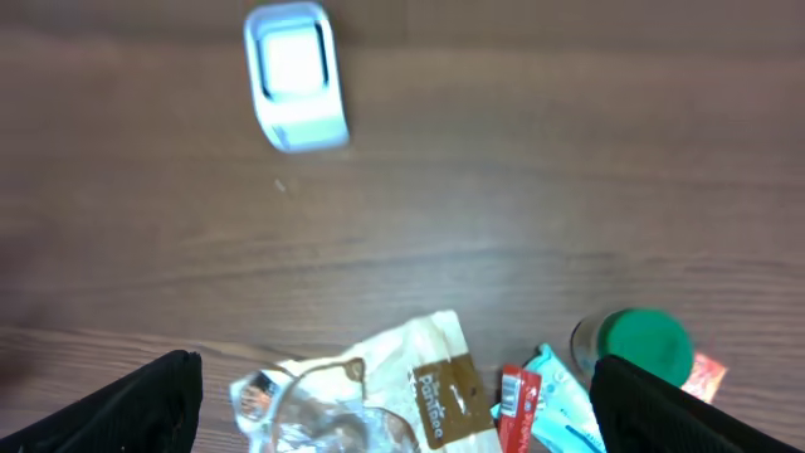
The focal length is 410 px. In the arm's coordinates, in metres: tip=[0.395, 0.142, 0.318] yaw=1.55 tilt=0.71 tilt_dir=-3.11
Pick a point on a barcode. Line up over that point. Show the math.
Barcode: at (510, 391)
Going straight down, the gripper lands at: (416, 351)
Error right in the image ≈ 0.084 m
Error up in the image ≈ -0.034 m
Image right, in the arm's axes = (cos(yaw), sin(yaw)) = (cos(1.55), sin(1.55)) = (0.021, 1.000)
Image up, in the arm's axes = (-sin(yaw), cos(yaw)) = (-1.000, 0.021)
Move = error right * image right + error up * image up = 0.084 * (0.021, 1.000) + (-0.034) * (-1.000, 0.021) = (0.036, 0.083) m
New position = tip + move = (0.395, 0.142) + (0.036, 0.083) = (0.431, 0.225) m
Length of the move = sqrt(0.036^2 + 0.083^2) = 0.090 m
Lined up before the move (within 0.02 m)? 0.090 >= 0.02, so no
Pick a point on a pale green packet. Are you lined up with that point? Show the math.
Pale green packet: at (566, 432)
Going straight down, the gripper lands at: (416, 351)
Error right in the image ≈ 0.128 m
Error up in the image ≈ -0.066 m
Image right, in the arm's axes = (cos(yaw), sin(yaw)) = (cos(1.55), sin(1.55)) = (0.021, 1.000)
Image up, in the arm's axes = (-sin(yaw), cos(yaw)) = (-1.000, 0.021)
Move = error right * image right + error up * image up = 0.128 * (0.021, 1.000) + (-0.066) * (-1.000, 0.021) = (0.069, 0.127) m
New position = tip + move = (0.395, 0.142) + (0.069, 0.127) = (0.464, 0.269) m
Length of the move = sqrt(0.069^2 + 0.127^2) = 0.145 m
Lined up (within 0.02 m)? 0.145 >= 0.02, so no
